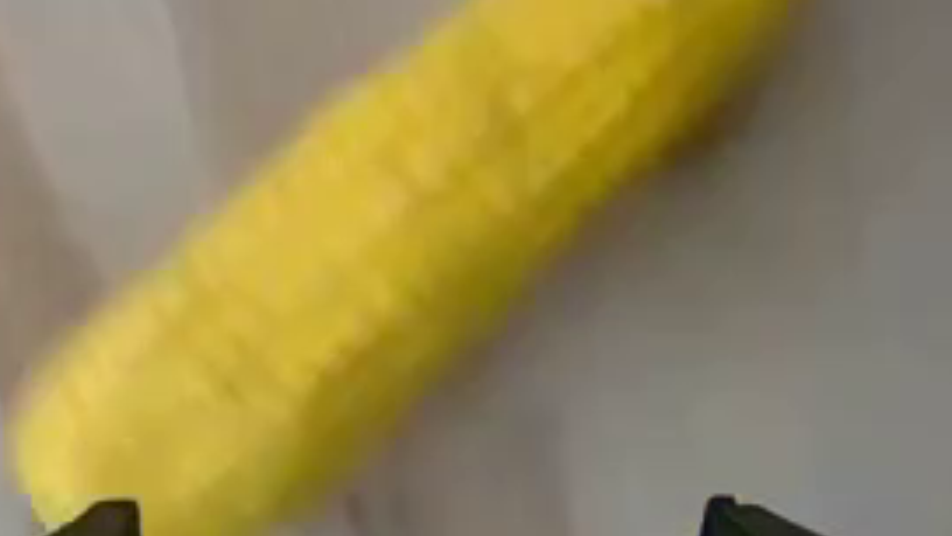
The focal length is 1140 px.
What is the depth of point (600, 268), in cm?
15.6
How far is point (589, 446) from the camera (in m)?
0.16
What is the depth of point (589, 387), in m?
0.16
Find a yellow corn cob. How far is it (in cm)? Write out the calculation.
Position in the image: (236, 376)
Opposite edges: (337, 98), (516, 295)
Size in pixels = √((516 - 337)² + (295 - 98)²) = 266 px
Real size ≈ 3.2 cm
Distance from the camera = focal length · real size / size in pixels = 1140 · 3.2 / 266 = 13.7 cm
